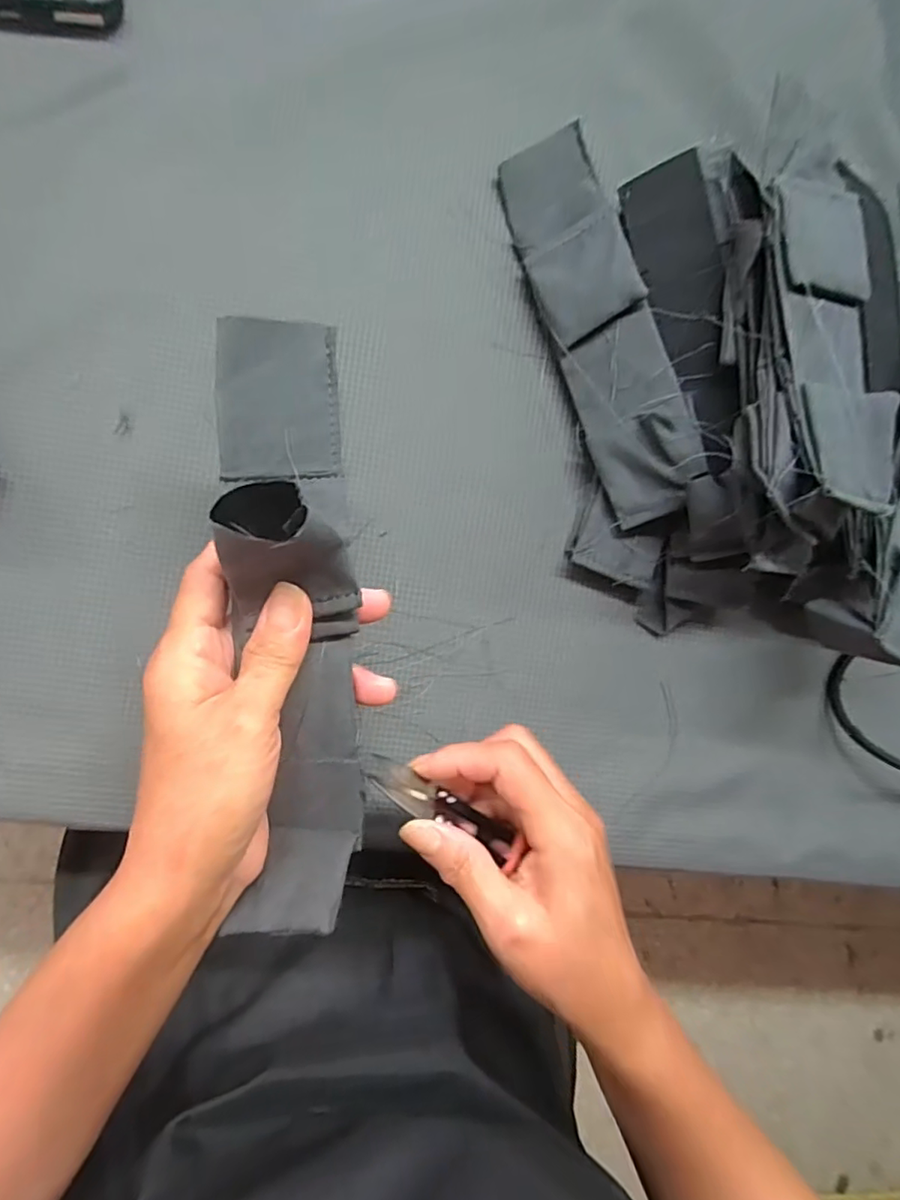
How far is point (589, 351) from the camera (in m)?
0.296
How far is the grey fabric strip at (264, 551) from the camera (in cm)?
21.0
